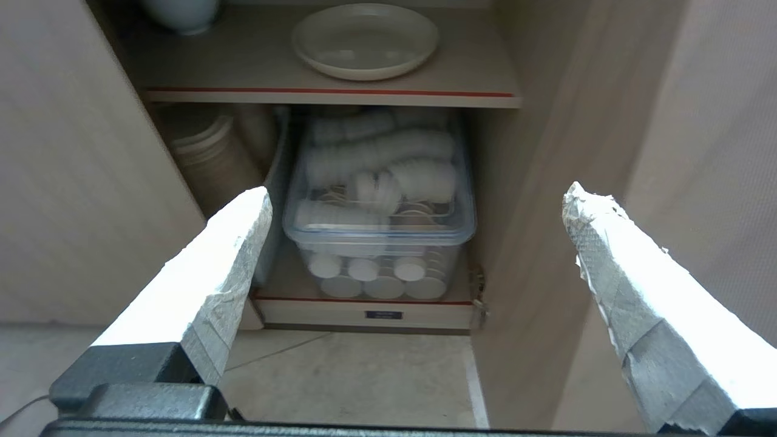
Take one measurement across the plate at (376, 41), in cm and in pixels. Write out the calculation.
Physical size ≈ 20.4 cm
Endpoints: (292, 41), (437, 41)
Apparent size = 437 - 292 = 145 px
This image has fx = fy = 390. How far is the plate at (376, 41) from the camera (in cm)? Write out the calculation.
Distance = focal length × physical size / apparent size = 390 × 20.4 / 145 = 54.9 cm
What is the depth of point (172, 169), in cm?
44.1
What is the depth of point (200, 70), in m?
0.53
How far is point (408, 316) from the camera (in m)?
0.76
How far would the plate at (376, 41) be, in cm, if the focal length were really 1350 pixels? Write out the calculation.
Distance = focal length × physical size / apparent size = 1350 × 20.4 / 145 = 189.9 cm
